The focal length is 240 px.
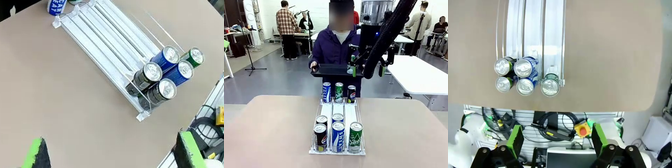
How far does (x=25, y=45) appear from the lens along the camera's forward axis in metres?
0.607

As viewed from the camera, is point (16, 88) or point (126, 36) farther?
point (126, 36)

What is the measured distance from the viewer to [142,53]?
0.735 metres

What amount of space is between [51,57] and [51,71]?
1.60 inches

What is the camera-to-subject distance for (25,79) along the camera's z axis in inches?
22.62

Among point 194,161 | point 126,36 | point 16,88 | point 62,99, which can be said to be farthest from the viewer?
point 126,36

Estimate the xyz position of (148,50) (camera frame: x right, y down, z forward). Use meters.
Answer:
(0.119, -0.107, 0.749)

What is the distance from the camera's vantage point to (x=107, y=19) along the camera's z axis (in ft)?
2.410

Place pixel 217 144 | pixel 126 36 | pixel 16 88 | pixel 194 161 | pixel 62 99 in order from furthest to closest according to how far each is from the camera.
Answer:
pixel 217 144, pixel 126 36, pixel 62 99, pixel 16 88, pixel 194 161

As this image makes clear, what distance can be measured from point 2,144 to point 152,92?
387 mm

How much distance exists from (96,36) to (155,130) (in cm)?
32.5

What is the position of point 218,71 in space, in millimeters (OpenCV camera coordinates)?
(416, -44, 856)

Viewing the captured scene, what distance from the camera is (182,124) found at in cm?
70.4

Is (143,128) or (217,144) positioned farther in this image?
(217,144)

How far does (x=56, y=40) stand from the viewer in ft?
2.126

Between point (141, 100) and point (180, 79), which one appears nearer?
point (180, 79)

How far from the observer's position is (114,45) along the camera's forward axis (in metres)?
0.707

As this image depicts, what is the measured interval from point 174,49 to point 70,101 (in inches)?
12.05

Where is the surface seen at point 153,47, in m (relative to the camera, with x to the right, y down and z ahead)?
(0.139, -0.120, 0.763)

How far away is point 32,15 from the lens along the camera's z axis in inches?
25.47

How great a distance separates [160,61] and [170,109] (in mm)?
179

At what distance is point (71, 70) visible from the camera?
0.631m

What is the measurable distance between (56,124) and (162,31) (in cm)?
49.3
